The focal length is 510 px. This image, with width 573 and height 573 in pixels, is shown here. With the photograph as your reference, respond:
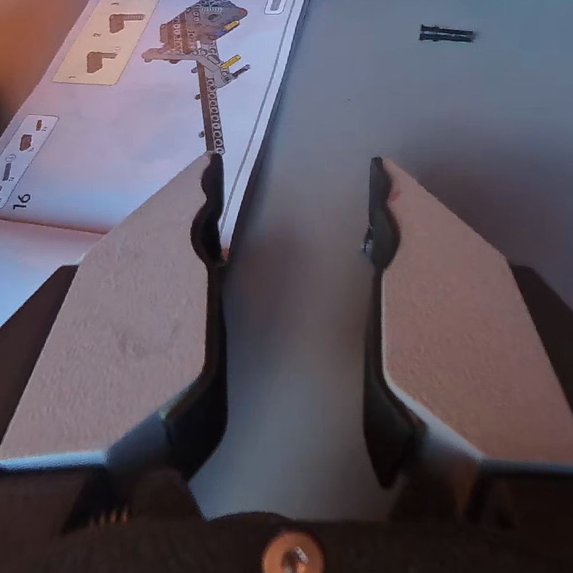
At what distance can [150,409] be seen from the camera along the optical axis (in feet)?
0.24

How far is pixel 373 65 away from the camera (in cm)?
22.8

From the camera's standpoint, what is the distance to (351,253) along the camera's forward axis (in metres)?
0.19

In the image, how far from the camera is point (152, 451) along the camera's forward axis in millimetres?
71

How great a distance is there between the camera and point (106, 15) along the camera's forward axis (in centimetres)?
27.1

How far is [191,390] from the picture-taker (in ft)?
0.24

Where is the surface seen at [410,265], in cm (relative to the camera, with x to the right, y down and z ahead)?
(2.3, -0.4, 9.3)

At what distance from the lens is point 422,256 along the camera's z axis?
0.10 m

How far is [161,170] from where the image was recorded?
217 millimetres

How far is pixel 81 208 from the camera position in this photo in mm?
214
